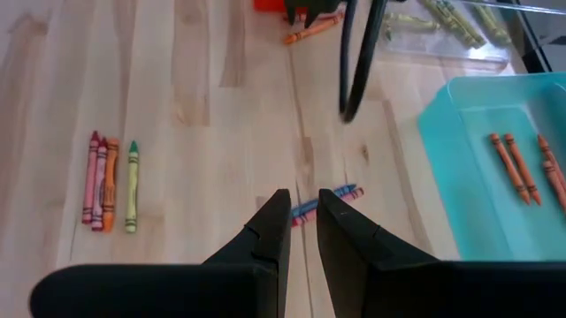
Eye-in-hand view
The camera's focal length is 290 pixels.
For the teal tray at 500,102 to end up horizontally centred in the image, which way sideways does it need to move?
left

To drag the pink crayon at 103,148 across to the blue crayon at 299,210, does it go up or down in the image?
down

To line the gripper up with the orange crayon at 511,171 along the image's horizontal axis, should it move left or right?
right

